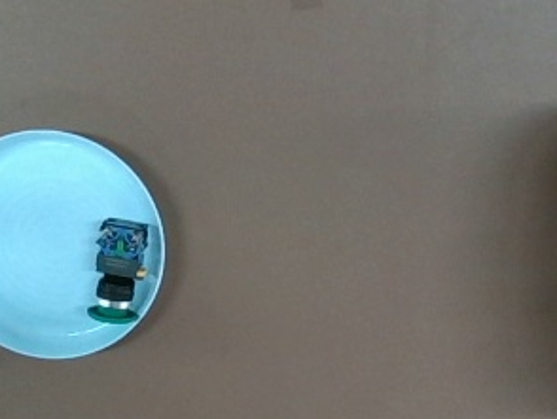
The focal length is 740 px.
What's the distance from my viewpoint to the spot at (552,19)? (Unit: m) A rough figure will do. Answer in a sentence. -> The spot at (552,19) sits 0.56 m from the camera.
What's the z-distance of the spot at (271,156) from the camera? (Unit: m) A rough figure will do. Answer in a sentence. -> The spot at (271,156) has a depth from the camera of 0.58 m.
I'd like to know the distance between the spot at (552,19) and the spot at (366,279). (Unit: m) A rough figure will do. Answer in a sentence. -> The Euclidean distance from the spot at (552,19) to the spot at (366,279) measures 0.24 m.
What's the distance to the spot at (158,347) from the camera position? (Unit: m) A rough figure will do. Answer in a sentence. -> The photo places the spot at (158,347) at a depth of 0.60 m.
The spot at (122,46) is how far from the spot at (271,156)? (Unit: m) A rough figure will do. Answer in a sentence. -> The spot at (271,156) and the spot at (122,46) sit about 0.14 m from each other.
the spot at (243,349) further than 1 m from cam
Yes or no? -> No
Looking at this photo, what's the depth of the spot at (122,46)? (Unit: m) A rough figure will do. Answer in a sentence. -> In camera coordinates, the spot at (122,46) has a depth of 0.56 m.
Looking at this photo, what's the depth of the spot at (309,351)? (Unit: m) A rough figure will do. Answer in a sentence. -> The spot at (309,351) has a depth from the camera of 0.60 m.
